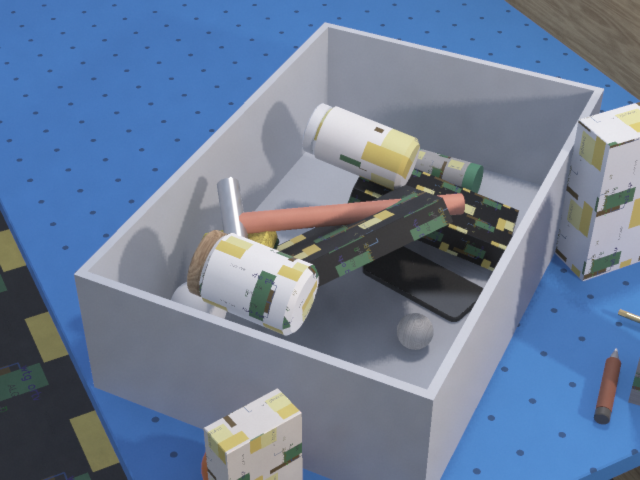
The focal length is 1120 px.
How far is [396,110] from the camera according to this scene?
1605 mm

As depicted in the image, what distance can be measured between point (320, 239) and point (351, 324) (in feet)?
0.381

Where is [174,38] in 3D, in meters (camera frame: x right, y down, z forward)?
(-0.245, -0.339, 1.890)

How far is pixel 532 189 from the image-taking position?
5.119 feet

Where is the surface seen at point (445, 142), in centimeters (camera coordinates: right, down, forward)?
(17.9, -13.9, 159.9)

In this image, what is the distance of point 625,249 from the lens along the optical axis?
4.645 ft

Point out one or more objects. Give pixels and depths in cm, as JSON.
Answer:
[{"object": "marker", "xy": [607, 389], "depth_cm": 125.0}, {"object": "jar", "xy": [361, 146], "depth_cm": 138.7}]

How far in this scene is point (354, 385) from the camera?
3.510ft

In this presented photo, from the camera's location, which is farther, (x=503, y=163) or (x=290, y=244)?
(x=503, y=163)

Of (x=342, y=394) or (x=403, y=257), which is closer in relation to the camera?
(x=342, y=394)

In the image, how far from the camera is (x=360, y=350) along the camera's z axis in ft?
4.320

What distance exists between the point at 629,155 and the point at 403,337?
338 mm

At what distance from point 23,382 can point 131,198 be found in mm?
923

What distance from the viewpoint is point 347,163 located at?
1.403 metres

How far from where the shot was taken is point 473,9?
1.971m

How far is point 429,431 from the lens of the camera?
1.060 m

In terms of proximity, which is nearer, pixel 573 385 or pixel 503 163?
pixel 573 385

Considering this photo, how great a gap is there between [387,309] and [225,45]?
689mm
